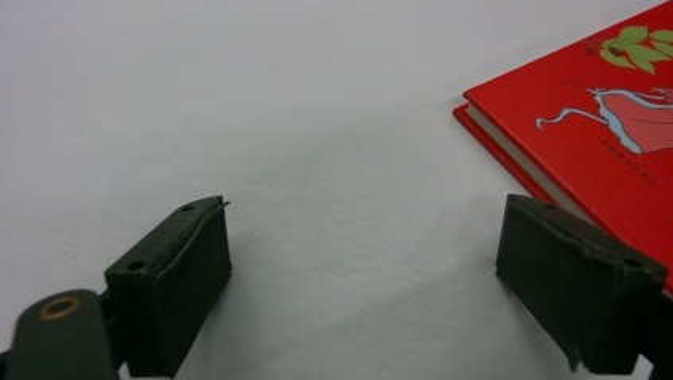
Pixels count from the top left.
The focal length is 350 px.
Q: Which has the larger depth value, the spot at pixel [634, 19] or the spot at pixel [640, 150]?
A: the spot at pixel [634, 19]
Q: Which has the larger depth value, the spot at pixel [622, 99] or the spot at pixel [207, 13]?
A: the spot at pixel [207, 13]
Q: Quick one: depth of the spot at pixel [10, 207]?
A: 110 millimetres
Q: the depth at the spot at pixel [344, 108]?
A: 132 millimetres
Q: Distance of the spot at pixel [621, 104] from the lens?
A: 117 millimetres
